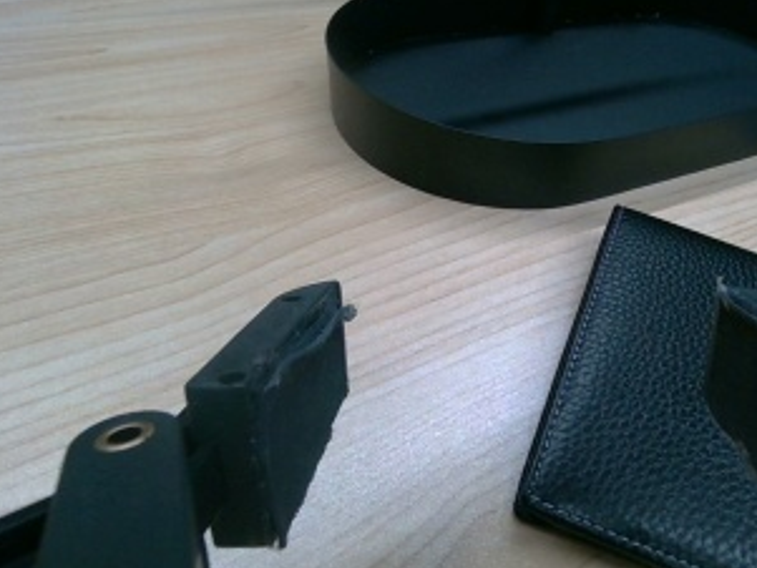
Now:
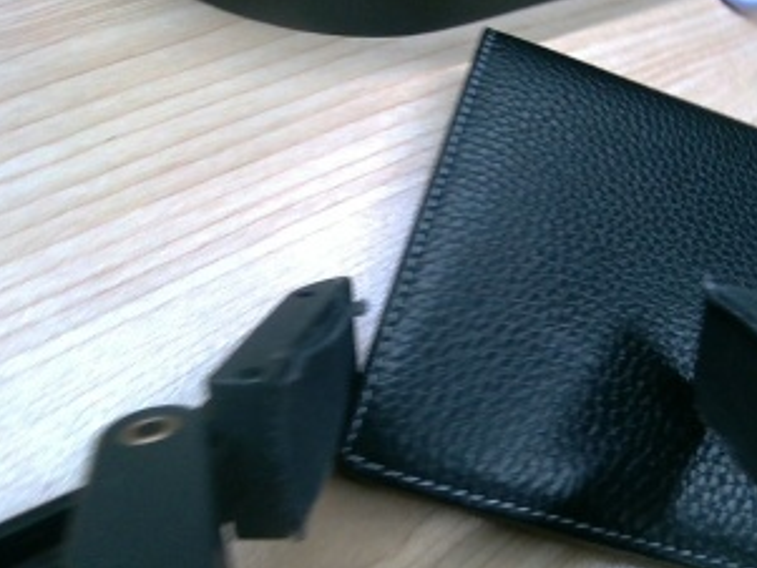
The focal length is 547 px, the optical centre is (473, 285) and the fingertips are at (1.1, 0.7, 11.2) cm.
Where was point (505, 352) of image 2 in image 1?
[642, 433]
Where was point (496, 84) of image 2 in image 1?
[626, 243]
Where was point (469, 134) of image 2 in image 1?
[608, 278]
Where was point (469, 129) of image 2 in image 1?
[607, 275]
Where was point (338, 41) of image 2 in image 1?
[501, 212]
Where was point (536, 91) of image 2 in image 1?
[656, 249]
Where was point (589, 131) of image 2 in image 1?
[697, 279]
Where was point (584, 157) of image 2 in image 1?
[695, 297]
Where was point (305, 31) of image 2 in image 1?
[478, 205]
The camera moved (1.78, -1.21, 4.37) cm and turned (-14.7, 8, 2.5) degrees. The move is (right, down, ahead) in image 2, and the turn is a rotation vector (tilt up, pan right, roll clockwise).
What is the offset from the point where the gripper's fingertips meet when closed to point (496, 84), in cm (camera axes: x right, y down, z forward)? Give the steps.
Same point in image 1: (626, 243)
Lens distortion: small
Without the rotation = (626, 243) rotated by (14.7, -8, -2.5) degrees = (547, 94)
Disparity in x = 547 - 496 = 51 px
Pixels from centre = 547 - 473 = 74 px
Depth = (focal length * move right - pixels from centre * move ahead) / disparity = (547 * 1.78 - 74 * 4.37) / 51 = (973.66 - 323.38) / 51 = 650.28 / 51 = 12.8 cm
Right of the camera = (x - centre x) * depth / focal length = (496 - 473) * 12.8 / 547 = 0.5 cm
Down from the camera = (y - centre y) * depth / focal length = (84 - 285) * 12.8 / 547 = -4.7 cm
Offset = (right, down, depth) - fingertips = (0.5, -4.7, 12.8) - (1.1, 0.7, 11.2) = (-0.6, -5.4, 1.6) cm
Between the fingers? no
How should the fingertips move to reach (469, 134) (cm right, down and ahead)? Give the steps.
Same point in image 1: (608, 278)
Lens distortion: small
Without the rotation = (608, 278) rotated by (14.7, -8, -2.5) degrees = (529, 131)
Disparity in x = 529 - 469 = 60 px
Pixels from centre = 529 - 473 = 56 px
Depth = (focal length * move right - pixels from centre * move ahead) / disparity = (547 * 1.78 - 56 * 4.37) / 60 = (973.66 - 244.72) / 60 = 728.94 / 60 = 12.1 cm
Right of the camera = (x - centre x) * depth / focal length = (469 - 473) * 12.1 / 547 = -0.1 cm
Down from the camera = (y - centre y) * depth / focal length = (134 - 285) * 12.1 / 547 = -3.3 cm
Offset = (right, down, depth) - fingertips = (-0.1, -3.3, 12.1) - (1.1, 0.7, 11.2) = (-1.2, -4.0, 0.9) cm
Between the fingers? no
